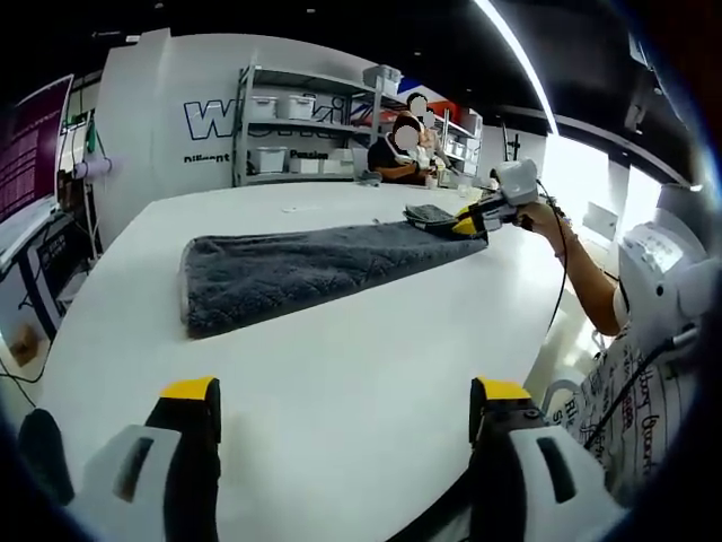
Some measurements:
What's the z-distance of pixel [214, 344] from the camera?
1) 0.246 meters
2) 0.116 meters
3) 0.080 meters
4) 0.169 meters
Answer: 4
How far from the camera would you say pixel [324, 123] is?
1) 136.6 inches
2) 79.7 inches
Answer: 2
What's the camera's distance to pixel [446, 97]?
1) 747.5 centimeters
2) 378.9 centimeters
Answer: 2
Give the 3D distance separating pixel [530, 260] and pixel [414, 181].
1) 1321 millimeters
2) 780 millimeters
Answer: 1
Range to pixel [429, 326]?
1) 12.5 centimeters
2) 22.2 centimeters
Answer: 2
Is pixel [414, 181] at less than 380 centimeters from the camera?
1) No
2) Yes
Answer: 2
